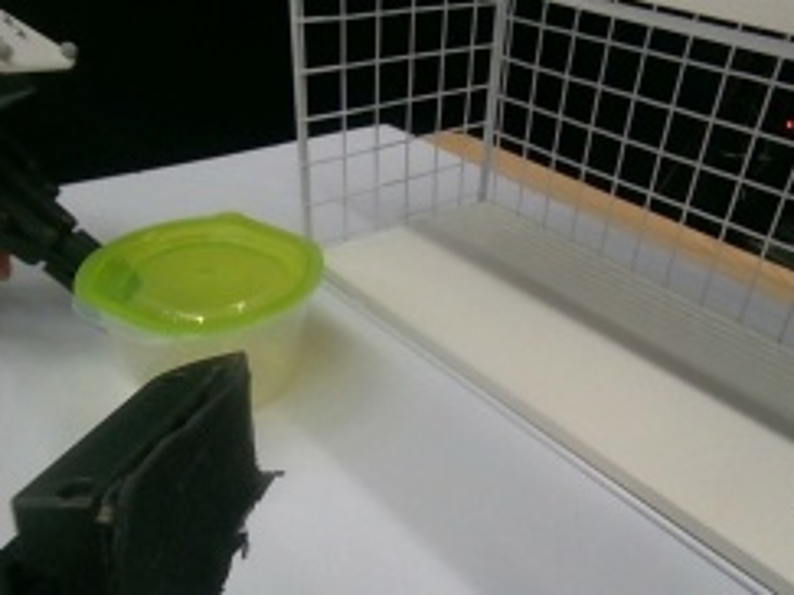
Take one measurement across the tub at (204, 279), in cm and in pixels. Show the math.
Actual size ~ 10.4 cm
Edges: (87, 262), (302, 331)
Size in pixels = sqrt((302 - 87)**2 + (331 - 262)**2) = 226 px
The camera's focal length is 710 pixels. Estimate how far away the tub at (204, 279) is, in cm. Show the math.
Distance from the camera = focal length * actual size / size in pixels = 710 * 10.4 / 226 = 32.7 cm
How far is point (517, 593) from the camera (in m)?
0.269
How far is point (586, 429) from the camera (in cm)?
32.6
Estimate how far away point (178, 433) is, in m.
0.074
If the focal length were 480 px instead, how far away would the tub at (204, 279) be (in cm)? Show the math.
Distance from the camera = focal length * actual size / size in pixels = 480 * 10.4 / 226 = 22.1 cm
